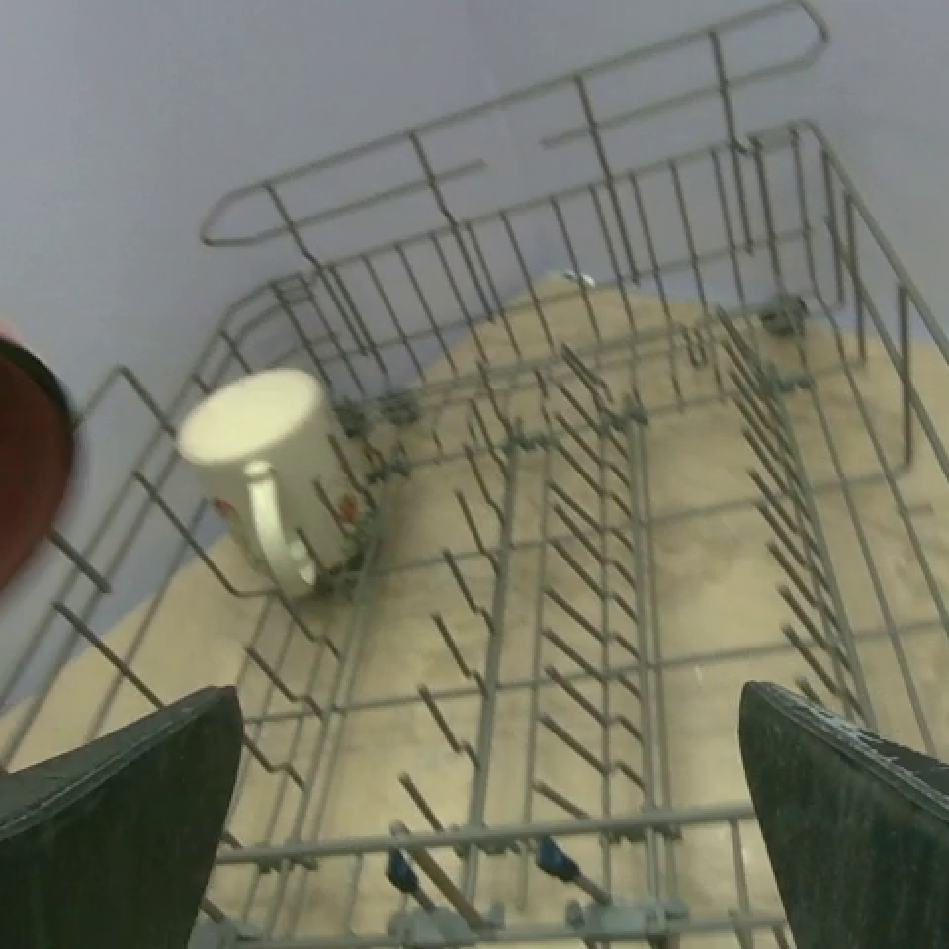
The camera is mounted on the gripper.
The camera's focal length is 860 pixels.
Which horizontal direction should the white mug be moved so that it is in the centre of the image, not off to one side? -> right
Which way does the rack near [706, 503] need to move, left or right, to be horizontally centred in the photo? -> left
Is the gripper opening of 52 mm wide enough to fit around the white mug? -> no
